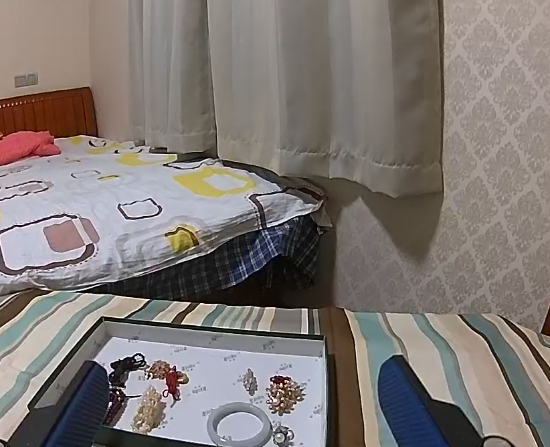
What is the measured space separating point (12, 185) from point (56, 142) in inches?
47.09

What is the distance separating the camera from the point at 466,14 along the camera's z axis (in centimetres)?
77.7

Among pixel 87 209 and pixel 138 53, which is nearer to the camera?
pixel 87 209

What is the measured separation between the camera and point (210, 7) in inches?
49.97

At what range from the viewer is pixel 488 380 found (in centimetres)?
47.4

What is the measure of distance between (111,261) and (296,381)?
1.850ft

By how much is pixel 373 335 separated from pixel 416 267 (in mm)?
508

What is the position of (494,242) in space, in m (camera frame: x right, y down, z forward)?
(0.514, 0.034, 0.861)

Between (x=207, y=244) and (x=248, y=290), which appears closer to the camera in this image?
(x=207, y=244)

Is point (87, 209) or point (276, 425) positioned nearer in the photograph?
point (276, 425)

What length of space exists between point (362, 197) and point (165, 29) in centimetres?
107.3

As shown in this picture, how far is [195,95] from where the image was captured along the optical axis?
4.853ft

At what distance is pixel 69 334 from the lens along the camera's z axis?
0.558m

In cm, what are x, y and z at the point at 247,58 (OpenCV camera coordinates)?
(-7.7, -51.9, 121.4)

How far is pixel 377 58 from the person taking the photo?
2.847 feet

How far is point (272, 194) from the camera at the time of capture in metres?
1.175

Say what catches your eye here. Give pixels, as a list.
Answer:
- white jade bangle (239, 425)

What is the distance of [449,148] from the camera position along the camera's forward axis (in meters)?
0.905
